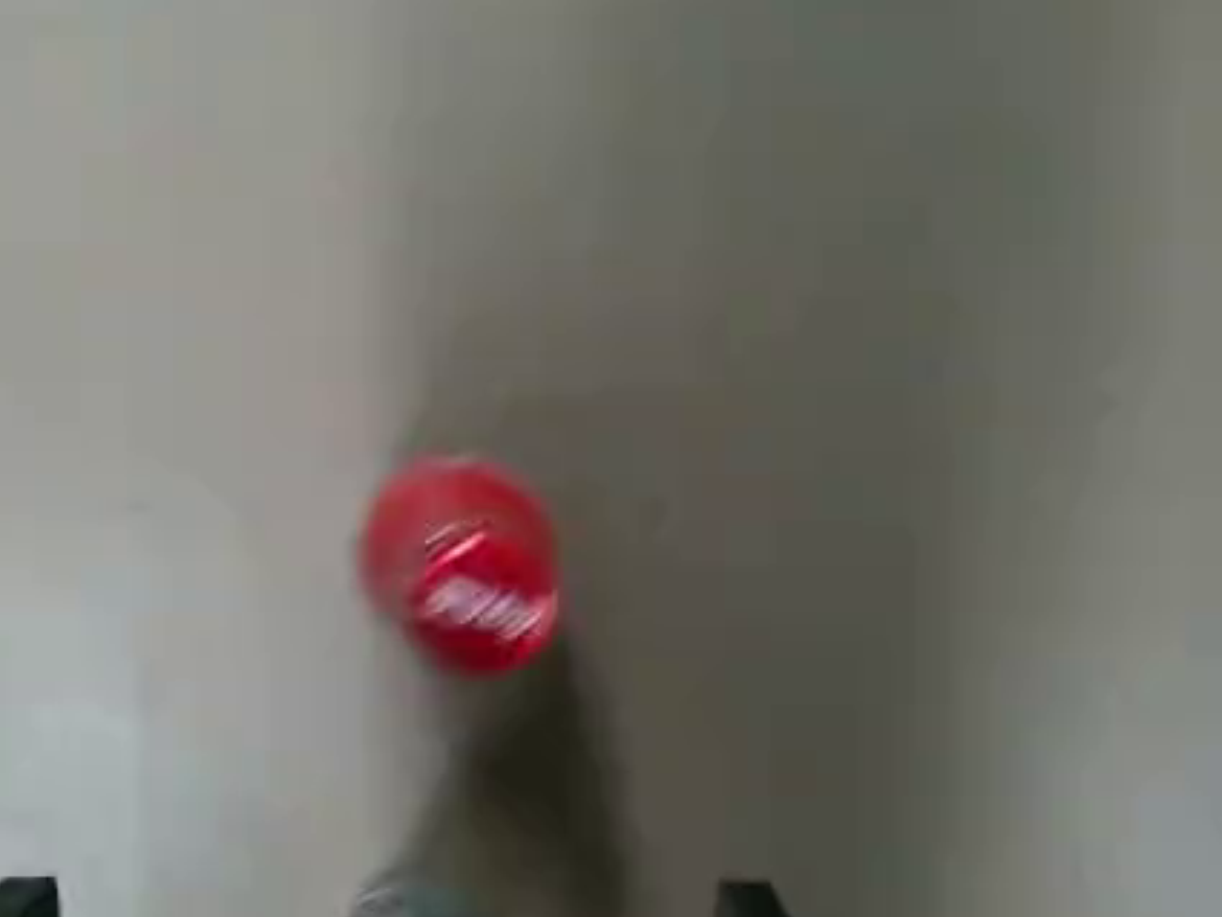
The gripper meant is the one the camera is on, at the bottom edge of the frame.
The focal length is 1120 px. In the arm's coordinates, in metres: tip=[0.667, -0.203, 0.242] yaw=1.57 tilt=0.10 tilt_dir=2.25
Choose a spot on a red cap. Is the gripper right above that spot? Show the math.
Red cap: at (461, 567)
Where the gripper would land: (390, 633)
Error right in the image ≈ 0.013 m
Error up in the image ≈ 0.041 m
Image right, in the arm's axes = (cos(yaw), sin(yaw)) = (cos(1.57), sin(1.57)) = (0.001, 1.000)
Image up, in the arm's axes = (-sin(yaw), cos(yaw)) = (-1.000, 0.001)
Move = error right × image right + error up × image up = 0.013 × (0.001, 1.000) + 0.041 × (-1.000, 0.001) = (-0.041, 0.013) m
Goal = tip + move = (0.667, -0.203) + (-0.041, 0.013) = (0.626, -0.190) m
Length of the move = √((-0.041)² + 0.013²) = 0.043 m
Lined up (within 0.02 m)? 0.043 ≥ 0.02, so no
